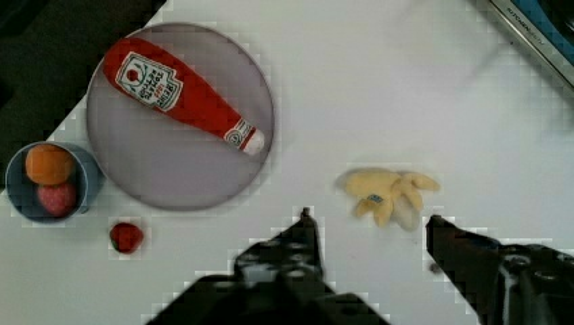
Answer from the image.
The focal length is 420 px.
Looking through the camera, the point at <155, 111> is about 57 cm away.
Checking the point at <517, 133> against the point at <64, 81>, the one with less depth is the point at <517, 133>.
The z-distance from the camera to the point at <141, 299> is 56 cm.
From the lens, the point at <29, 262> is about 56 cm away.
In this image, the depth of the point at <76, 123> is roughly 57 cm.
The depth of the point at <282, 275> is 11 cm.
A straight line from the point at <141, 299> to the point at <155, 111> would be 25 cm long.
